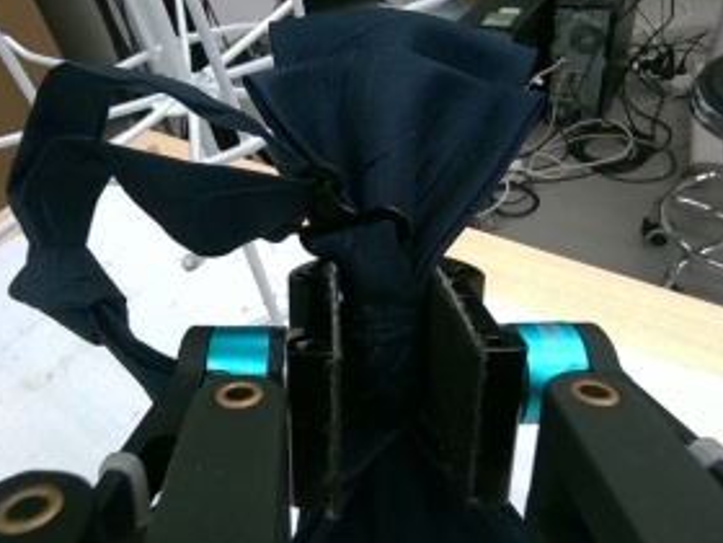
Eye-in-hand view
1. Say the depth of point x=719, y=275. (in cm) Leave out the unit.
116.3
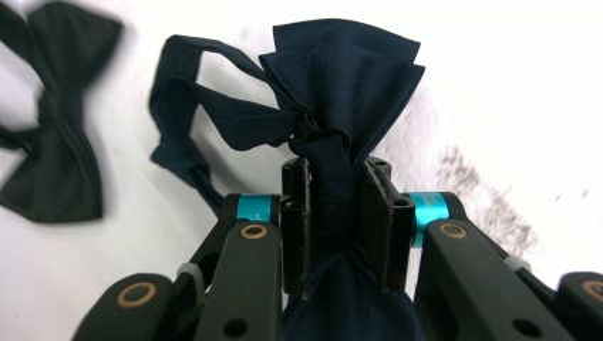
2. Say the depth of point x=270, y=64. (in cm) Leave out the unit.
10.5
